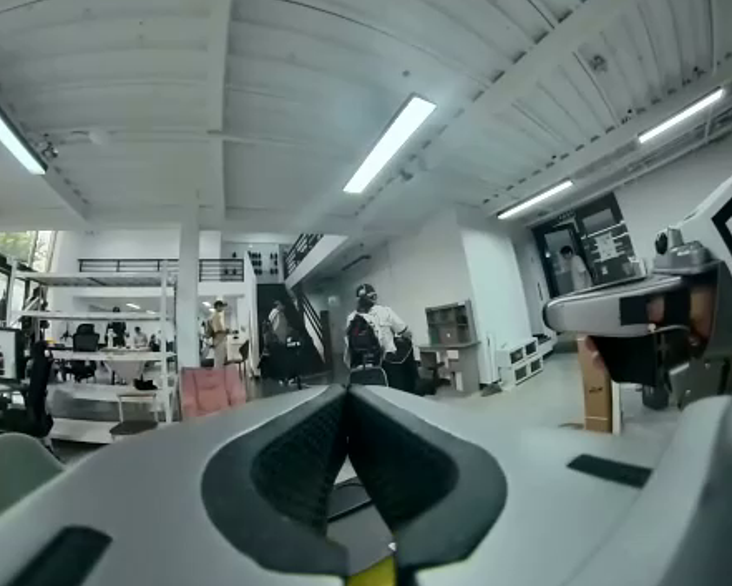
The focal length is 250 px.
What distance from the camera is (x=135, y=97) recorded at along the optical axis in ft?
3.54

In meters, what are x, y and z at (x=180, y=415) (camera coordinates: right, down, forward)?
(-2.074, 1.474, 2.345)

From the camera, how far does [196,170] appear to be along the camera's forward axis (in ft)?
6.93

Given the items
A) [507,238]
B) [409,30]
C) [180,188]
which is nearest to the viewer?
[409,30]

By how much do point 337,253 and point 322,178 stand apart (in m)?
2.00

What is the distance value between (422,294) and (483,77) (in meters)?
3.45

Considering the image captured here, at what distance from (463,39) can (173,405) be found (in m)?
4.36

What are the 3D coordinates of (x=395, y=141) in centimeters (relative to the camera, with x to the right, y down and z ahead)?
(24.5, -114.5, 170.7)

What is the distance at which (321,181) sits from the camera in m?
2.80

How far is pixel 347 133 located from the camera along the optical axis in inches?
80.43

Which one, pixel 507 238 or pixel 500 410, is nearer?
pixel 500 410

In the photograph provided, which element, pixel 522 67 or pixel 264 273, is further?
pixel 264 273

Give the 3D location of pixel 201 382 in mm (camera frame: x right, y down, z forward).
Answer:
(-1790, 1043, 2425)

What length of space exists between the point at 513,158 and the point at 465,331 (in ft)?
8.39

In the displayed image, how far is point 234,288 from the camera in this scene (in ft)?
18.65

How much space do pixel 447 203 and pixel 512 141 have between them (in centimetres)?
153.6

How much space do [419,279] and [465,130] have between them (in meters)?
2.83

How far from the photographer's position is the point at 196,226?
8.936 ft

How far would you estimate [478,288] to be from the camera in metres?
3.75

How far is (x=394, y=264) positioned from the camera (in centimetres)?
498.3

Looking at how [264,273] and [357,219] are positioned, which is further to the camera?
[264,273]

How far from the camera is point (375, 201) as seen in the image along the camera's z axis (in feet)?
10.85

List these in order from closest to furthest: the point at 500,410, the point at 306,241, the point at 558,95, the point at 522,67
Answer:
the point at 522,67, the point at 558,95, the point at 500,410, the point at 306,241
